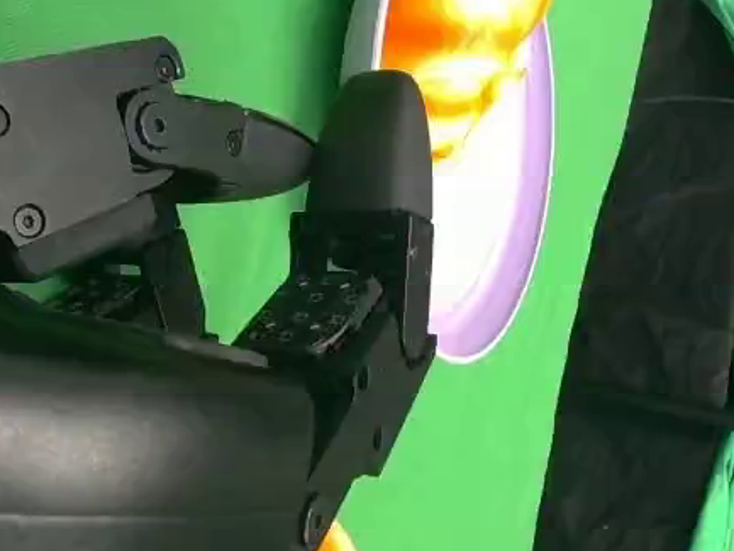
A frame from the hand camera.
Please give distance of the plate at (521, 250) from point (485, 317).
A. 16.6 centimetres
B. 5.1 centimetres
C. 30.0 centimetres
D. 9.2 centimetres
B.
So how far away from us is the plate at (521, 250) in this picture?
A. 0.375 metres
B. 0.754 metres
A.
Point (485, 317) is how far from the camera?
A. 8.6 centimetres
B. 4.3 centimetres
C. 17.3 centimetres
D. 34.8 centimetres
D.
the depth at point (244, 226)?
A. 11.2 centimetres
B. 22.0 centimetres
B.
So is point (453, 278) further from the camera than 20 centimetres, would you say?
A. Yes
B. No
A.
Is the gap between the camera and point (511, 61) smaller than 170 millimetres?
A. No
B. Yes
A.
